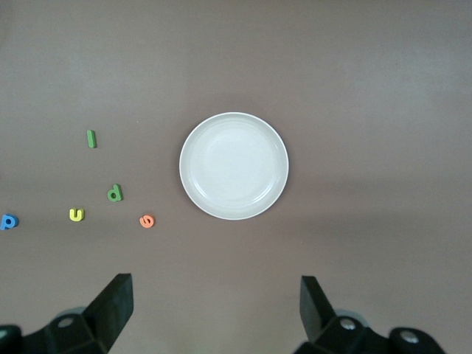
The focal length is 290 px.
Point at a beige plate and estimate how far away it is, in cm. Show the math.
Location: (234, 167)
Opposite edges: (179, 159), (288, 173)
Size in the image = √((288 − 179)² + (173 − 159)²) = 110 px
Physical size ≈ 20.0 cm
Distance = focal length × physical size / size in the image = 290 × 20.0 / 110 = 52.7 cm
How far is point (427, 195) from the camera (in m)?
0.557
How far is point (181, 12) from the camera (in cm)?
49.0
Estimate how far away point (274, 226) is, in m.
0.567
